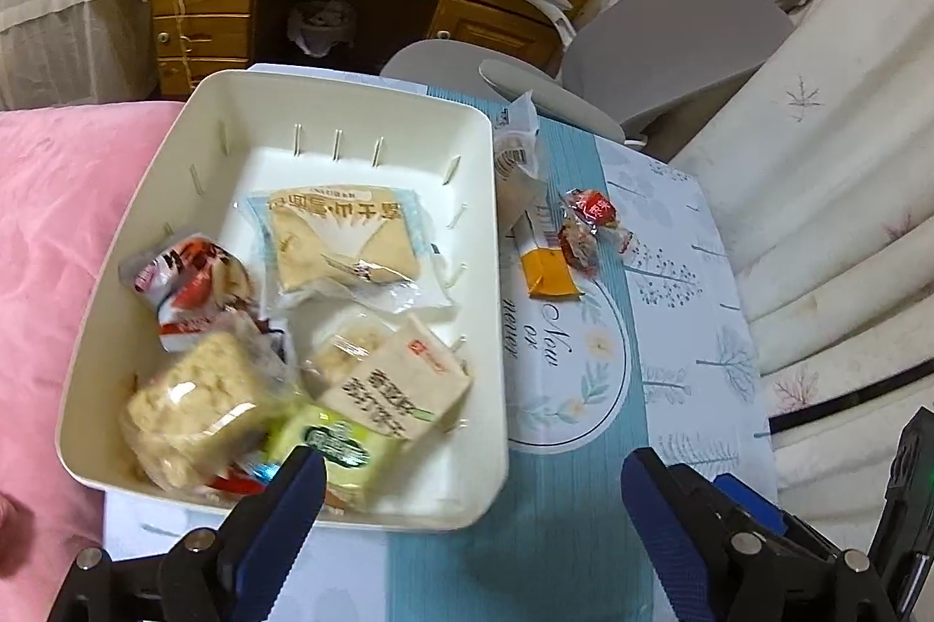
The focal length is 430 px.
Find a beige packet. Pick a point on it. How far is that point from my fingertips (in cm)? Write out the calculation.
Where the fingertips would meet: pixel (469, 452), depth ≈ 13.1 cm
Beige packet: pixel (410, 381), depth ≈ 26.4 cm
Forward = object depth - fingertip depth = 26.4 - 13.1 = 13.3 cm
Right of the fingertips ≈ -3.6 cm
Down from the fingertips ≈ -0.9 cm
Total distance = sqrt(forward^2 + right^2 + down^2) = sqrt(13.3^2 + (-3.6)^2 + (-0.9)^2) = 13.8 cm
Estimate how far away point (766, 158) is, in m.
0.470
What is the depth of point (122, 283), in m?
0.204
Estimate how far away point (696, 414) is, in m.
0.404
